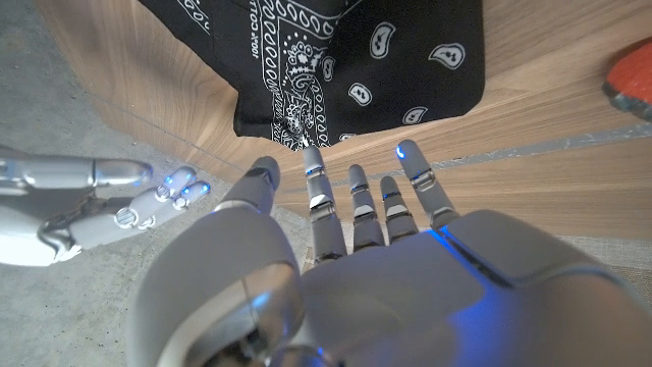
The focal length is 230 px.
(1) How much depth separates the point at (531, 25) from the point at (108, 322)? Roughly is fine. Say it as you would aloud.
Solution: Four hundred sixty-four millimetres.
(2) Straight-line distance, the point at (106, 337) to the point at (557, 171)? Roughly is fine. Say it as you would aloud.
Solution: Nine hundred seventy-six millimetres.
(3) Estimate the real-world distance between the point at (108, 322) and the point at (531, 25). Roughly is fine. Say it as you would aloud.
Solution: Nine hundred thirty-seven millimetres.
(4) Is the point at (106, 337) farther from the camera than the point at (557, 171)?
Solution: Yes.
